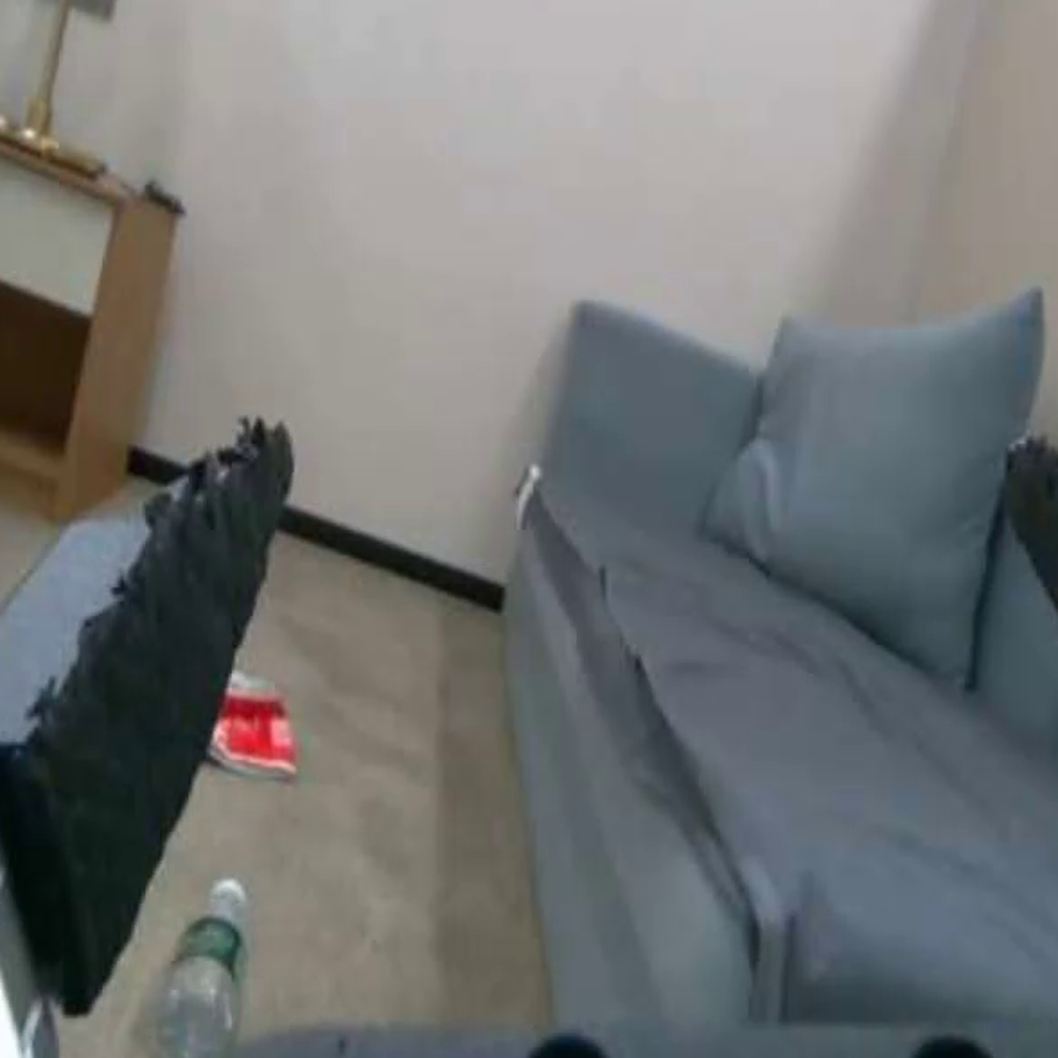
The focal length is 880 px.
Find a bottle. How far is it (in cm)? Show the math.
Position in the image: (200, 979)
Edges: (168, 969), (242, 984)
Span in the image = sqrt((242 - 168)^2 + (984 - 969)^2) = 76 px
True span ≈ 5.7 cm
Distance from the camera = focal length * true span / span in the image = 880 * 5.7 / 76 = 66.0 cm
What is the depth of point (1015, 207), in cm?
174.8
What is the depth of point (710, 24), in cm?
196.6
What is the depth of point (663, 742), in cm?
70.1
